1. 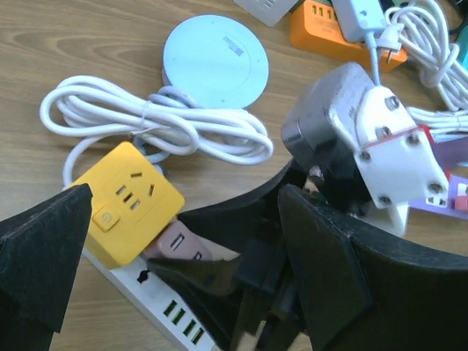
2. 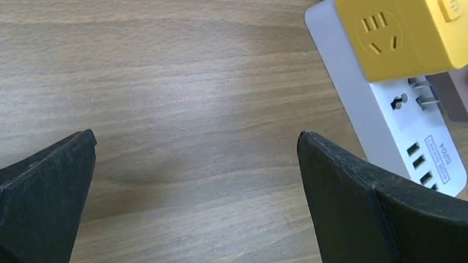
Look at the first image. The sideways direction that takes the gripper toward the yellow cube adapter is left.
